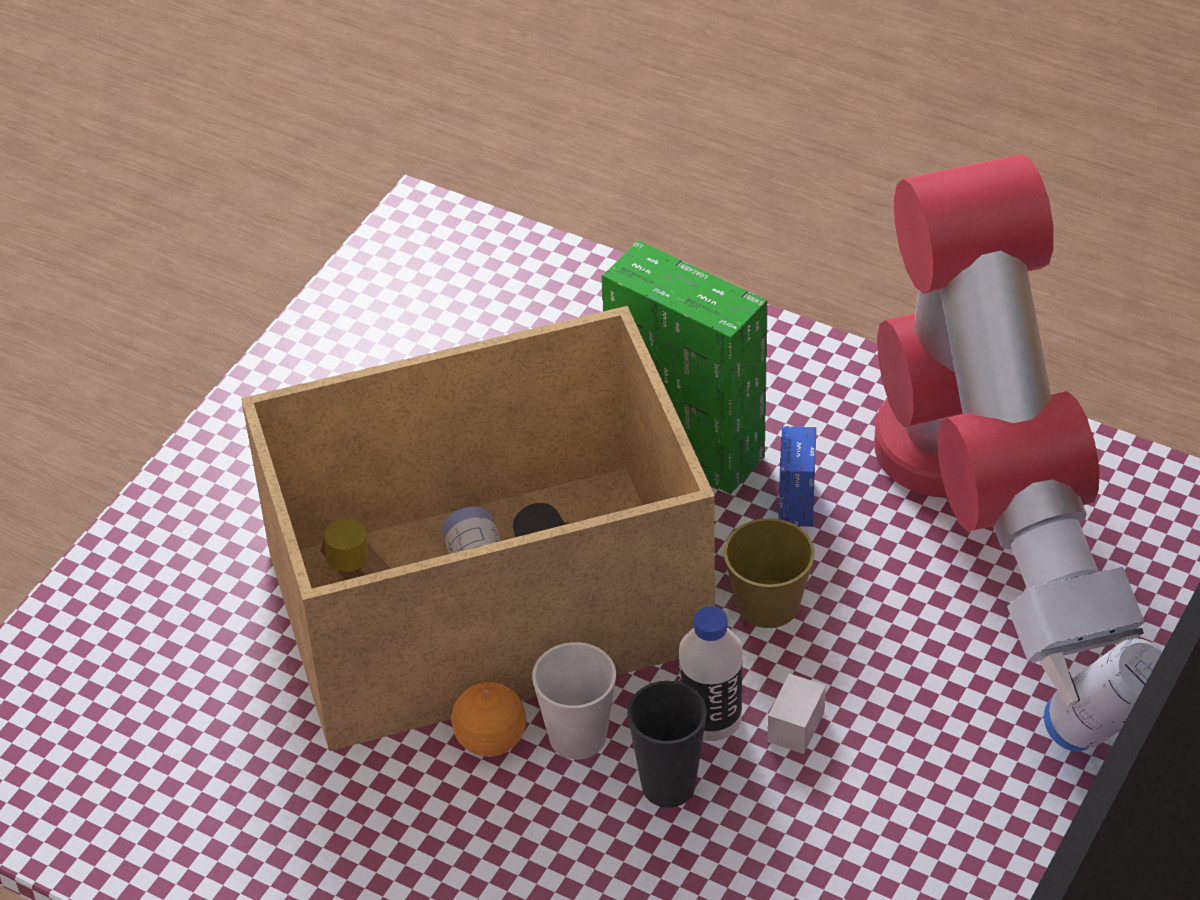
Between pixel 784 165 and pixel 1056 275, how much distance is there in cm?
49.9

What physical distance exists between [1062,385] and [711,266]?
0.594 metres

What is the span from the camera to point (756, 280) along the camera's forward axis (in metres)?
4.348

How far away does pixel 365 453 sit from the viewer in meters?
2.668

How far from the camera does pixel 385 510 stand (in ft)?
8.970

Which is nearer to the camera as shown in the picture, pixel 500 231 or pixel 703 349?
pixel 703 349

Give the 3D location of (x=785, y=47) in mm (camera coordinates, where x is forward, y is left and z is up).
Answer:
(4742, -320, 693)

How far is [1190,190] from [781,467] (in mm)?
1987

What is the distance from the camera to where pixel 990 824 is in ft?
8.166

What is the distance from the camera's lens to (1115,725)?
244.1 centimetres

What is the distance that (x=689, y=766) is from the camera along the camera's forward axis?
2.468 meters

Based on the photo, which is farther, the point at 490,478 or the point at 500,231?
the point at 500,231

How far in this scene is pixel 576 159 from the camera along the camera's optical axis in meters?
4.560

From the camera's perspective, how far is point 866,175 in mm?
4510

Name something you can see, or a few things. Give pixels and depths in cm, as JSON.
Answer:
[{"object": "bottle", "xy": [714, 671], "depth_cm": 248.9}, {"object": "cylinder", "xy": [346, 545], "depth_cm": 260.6}]

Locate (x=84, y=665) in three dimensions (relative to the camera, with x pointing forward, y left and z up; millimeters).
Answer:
(2649, 496, -207)

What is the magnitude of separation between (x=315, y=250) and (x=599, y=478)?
1.737 meters

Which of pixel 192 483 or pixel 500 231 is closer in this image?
pixel 192 483
